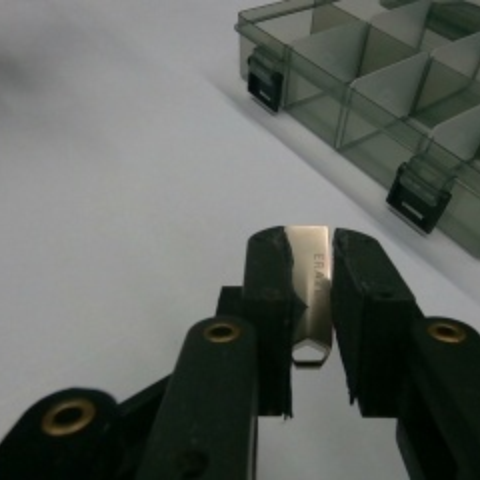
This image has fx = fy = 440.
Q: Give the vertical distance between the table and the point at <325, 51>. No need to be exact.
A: Roughly 31 mm.
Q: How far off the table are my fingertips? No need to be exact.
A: Roughly 64 mm.
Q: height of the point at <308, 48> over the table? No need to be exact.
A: Roughly 37 mm.
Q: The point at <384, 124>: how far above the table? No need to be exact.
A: Roughly 37 mm.
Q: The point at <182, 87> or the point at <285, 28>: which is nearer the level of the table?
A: The point at <182, 87>.
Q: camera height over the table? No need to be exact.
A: Roughly 153 mm.
